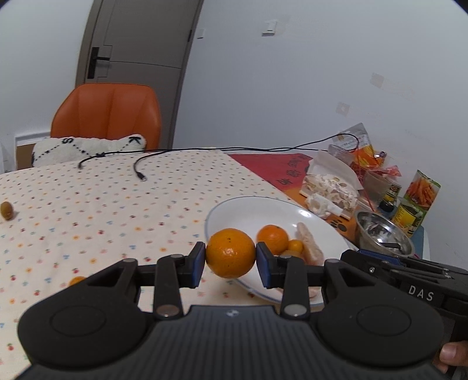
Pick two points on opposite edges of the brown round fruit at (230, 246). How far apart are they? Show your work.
Real size ≈ 3.6 cm
Edges: (230, 228), (230, 278)
Size in pixels = 278 - 228 = 50 px
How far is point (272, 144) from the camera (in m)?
1.096
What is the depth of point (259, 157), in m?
0.706
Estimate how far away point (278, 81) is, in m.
0.993
